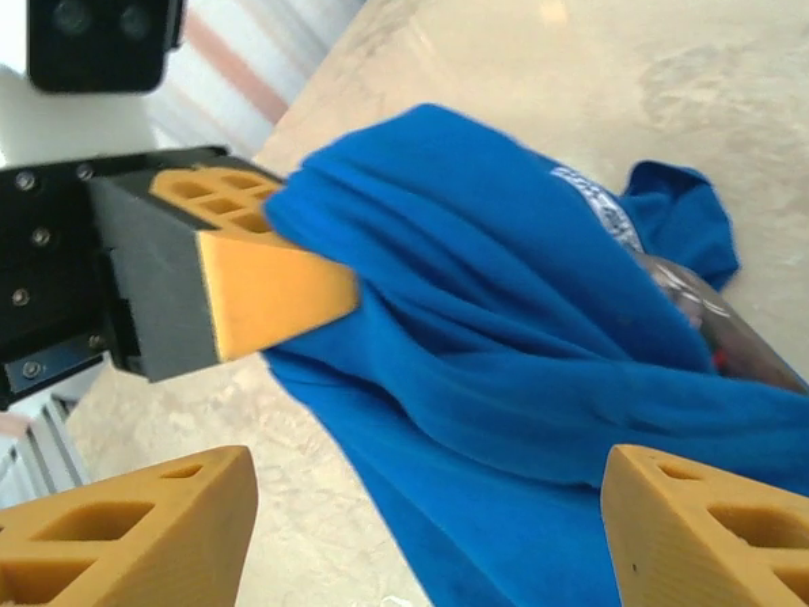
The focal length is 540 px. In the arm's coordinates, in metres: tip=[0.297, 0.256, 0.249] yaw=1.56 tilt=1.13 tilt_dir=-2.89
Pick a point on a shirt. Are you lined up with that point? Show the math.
Shirt: at (538, 364)
Going straight down, the gripper lands at: (567, 534)
Error right in the image ≈ 0.013 m, ignoring height (the point only appears left of the landing spot because of the viewpoint)
Error up in the image ≈ 0.029 m
Image right, in the arm's axes = (cos(yaw), sin(yaw)) = (cos(1.56), sin(1.56)) = (0.011, 1.000)
Image up, in the arm's axes = (-sin(yaw), cos(yaw)) = (-1.000, 0.011)
Move = error right × image right + error up × image up = 0.013 × (0.011, 1.000) + 0.029 × (-1.000, 0.011) = (-0.029, 0.013) m
Target = tip + move = (0.297, 0.256) + (-0.029, 0.013) = (0.268, 0.269) m
Distance to move = √((-0.029)² + 0.013²) = 0.032 m
Lined up (within 0.02 m)? 0.032 ≥ 0.02, so no
